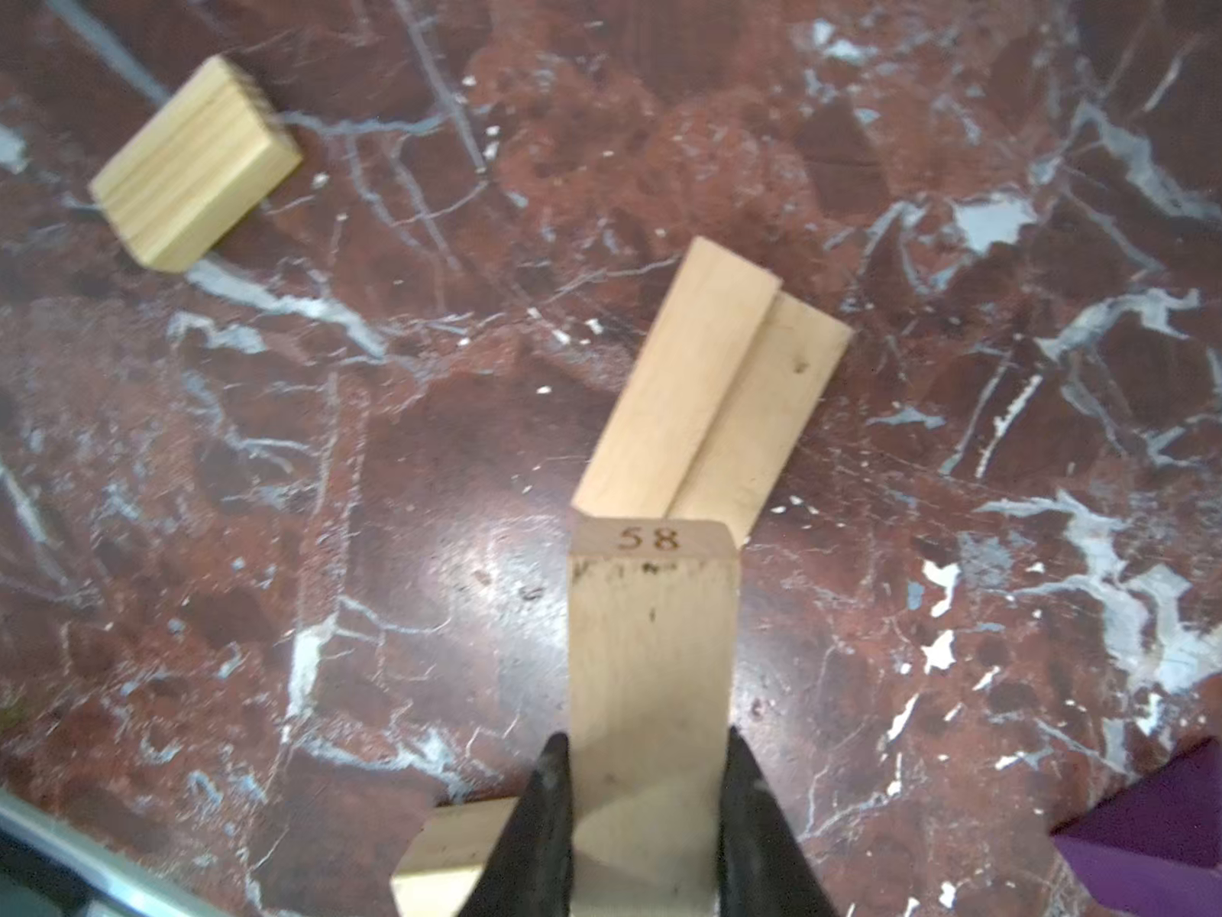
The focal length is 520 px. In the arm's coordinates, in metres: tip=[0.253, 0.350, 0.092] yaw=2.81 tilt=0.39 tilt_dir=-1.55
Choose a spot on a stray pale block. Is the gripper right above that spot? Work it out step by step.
Stray pale block: at (441, 867)
Going straight down, the gripper lands at: (632, 757)
Gap right in the picture ~ -0.069 m
Gap up in the picture ~ -0.079 m
Picture right, in the arm's axes = (cos(yaw), sin(yaw)) = (cos(2.81), sin(2.81)) = (-0.946, 0.326)
Picture up, in the arm's axes = (-sin(yaw), cos(yaw)) = (-0.326, -0.946)
Move = gap right * picture right + gap up * picture up = -0.069 * (-0.946, 0.326) + (-0.079) * (-0.326, -0.946) = (0.091, 0.052) m
Goal = tip + move = (0.253, 0.350) + (0.091, 0.052) = (0.344, 0.402) m
Distance to move = sqrt(0.091**2 + 0.052**2) = 0.105 m
Lined up (within 0.02 m)? 0.105 >= 0.02, so no
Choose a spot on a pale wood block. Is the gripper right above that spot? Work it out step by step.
Pale wood block: at (211, 150)
Going straight down, the gripper lands at: (632, 757)
Gap right in the picture ~ -0.141 m
Gap up in the picture ~ 0.133 m
Picture right, in the arm's axes = (cos(yaw), sin(yaw)) = (cos(2.81), sin(2.81)) = (-0.946, 0.326)
Picture up, in the arm's axes = (-sin(yaw), cos(yaw)) = (-0.326, -0.946)
Move = gap right * picture right + gap up * picture up = -0.141 * (-0.946, 0.326) + 0.133 * (-0.326, -0.946) = (0.090, -0.172) m
Goal = tip + move = (0.253, 0.350) + (0.090, -0.172) = (0.343, 0.178) m
Distance to move = sqrt(0.090**2 + (-0.172)**2) = 0.194 m
Lined up (within 0.02 m)? 0.194 >= 0.02, so no
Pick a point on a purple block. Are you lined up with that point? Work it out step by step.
Purple block: at (1169, 851)
Going straight down, the gripper lands at: (632, 757)
Gap right in the picture ~ 0.147 m
Gap up in the picture ~ -0.058 m
Picture right, in the arm's axes = (cos(yaw), sin(yaw)) = (cos(2.81), sin(2.81)) = (-0.946, 0.326)
Picture up, in the arm's axes = (-sin(yaw), cos(yaw)) = (-0.326, -0.946)
Move = gap right * picture right + gap up * picture up = 0.147 * (-0.946, 0.326) + (-0.058) * (-0.326, -0.946) = (-0.120, 0.103) m
Goal = tip + move = (0.253, 0.350) + (-0.120, 0.103) = (0.133, 0.453) m
Distance to move = sqrt((-0.120)**2 + 0.103**2) = 0.158 m
Lined up (within 0.02 m)? 0.158 >= 0.02, so no
